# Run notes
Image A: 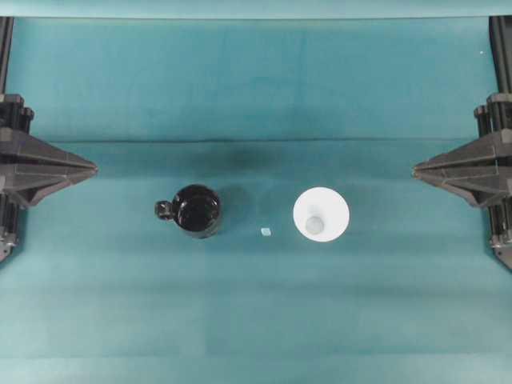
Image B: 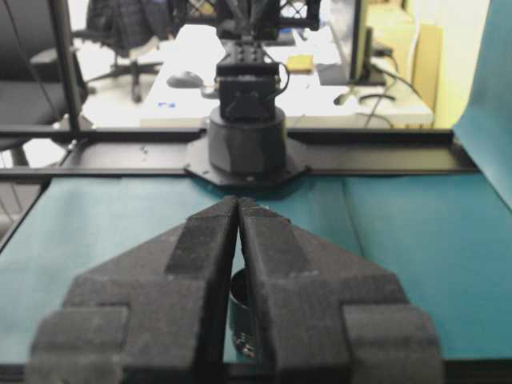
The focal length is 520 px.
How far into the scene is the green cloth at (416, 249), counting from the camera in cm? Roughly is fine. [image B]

59 cm

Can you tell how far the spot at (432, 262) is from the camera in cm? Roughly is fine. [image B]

57 cm

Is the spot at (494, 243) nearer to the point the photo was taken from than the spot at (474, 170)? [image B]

yes

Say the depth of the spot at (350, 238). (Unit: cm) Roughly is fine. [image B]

61 cm

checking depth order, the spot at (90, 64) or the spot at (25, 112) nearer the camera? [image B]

the spot at (25, 112)

